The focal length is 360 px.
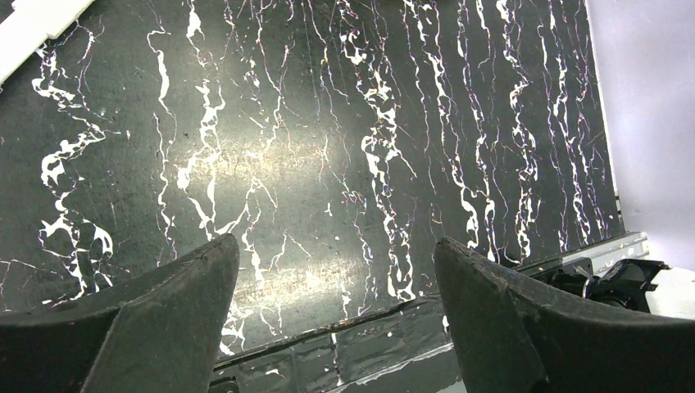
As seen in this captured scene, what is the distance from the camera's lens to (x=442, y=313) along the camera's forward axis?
0.479 m

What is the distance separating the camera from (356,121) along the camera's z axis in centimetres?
44.1

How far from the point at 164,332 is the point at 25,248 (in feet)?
1.000

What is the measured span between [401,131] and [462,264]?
1.219 ft

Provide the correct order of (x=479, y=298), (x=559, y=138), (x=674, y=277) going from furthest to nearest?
(x=559, y=138), (x=674, y=277), (x=479, y=298)

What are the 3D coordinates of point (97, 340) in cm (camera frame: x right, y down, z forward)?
(-4.4, 2.5, 6.3)

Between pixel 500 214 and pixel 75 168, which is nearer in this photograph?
pixel 75 168

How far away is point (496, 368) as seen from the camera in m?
0.091

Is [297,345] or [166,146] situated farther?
[297,345]

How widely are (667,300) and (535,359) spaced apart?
49.5 cm

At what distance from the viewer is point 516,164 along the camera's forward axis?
56.0 centimetres

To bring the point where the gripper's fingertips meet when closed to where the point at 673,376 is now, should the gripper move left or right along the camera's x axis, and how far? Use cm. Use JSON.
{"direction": "right", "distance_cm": 4.7}

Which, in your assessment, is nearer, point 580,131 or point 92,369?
point 92,369

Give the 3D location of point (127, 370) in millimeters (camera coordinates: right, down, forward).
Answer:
(-44, 35, 72)

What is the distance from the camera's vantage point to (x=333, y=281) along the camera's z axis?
41.3cm

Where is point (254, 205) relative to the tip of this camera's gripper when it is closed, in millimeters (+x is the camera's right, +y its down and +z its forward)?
(-91, -11, 231)

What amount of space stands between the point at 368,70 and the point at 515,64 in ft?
0.932

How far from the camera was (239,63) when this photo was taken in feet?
1.257

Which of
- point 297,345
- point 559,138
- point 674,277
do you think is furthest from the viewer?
point 559,138

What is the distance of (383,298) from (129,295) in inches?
15.19

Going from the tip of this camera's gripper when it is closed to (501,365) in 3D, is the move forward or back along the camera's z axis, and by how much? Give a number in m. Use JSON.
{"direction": "back", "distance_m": 0.061}

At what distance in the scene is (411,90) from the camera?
1.578ft

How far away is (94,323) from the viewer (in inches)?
2.47

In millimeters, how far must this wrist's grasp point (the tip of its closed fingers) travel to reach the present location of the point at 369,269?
295

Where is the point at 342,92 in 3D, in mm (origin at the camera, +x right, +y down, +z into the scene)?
(2, -131, 435)

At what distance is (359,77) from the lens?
447 millimetres

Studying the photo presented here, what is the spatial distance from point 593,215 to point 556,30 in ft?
1.121
